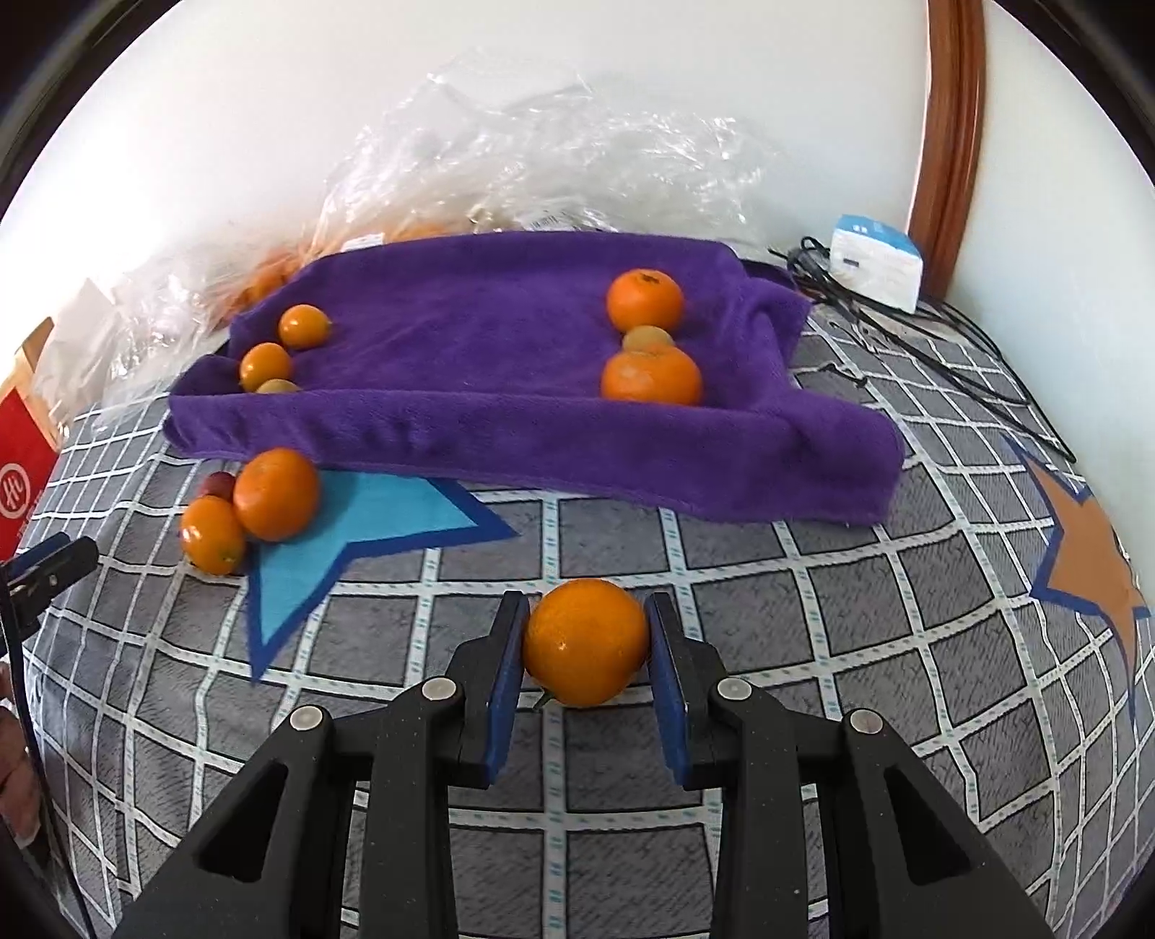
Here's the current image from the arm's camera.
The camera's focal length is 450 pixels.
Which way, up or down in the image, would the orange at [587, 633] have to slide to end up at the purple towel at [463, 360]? up
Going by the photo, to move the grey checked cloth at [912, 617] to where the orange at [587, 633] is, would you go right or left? left
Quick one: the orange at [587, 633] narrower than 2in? yes
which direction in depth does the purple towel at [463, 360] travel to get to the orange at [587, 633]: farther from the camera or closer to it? closer
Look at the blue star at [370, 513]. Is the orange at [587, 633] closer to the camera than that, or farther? closer
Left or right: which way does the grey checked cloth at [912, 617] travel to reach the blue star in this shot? left
